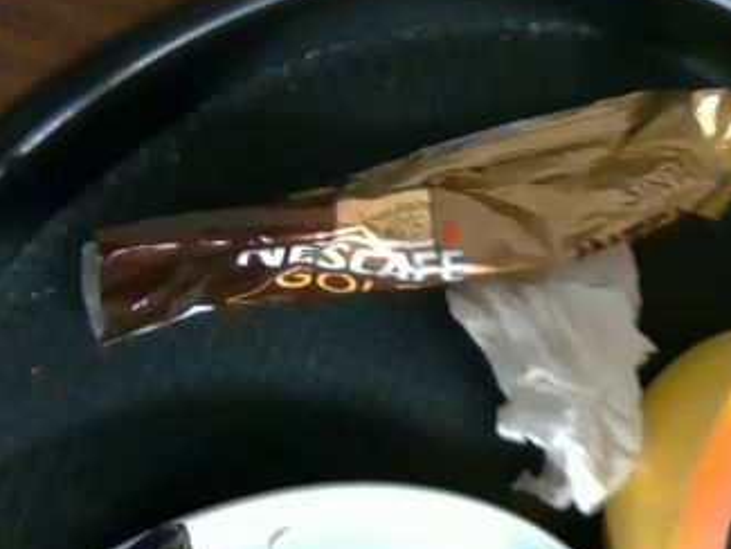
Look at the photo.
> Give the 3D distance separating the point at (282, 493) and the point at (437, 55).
0.113m
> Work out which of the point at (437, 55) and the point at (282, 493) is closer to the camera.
the point at (282, 493)
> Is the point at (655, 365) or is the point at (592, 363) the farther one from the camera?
the point at (655, 365)
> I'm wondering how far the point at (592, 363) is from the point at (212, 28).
0.110m
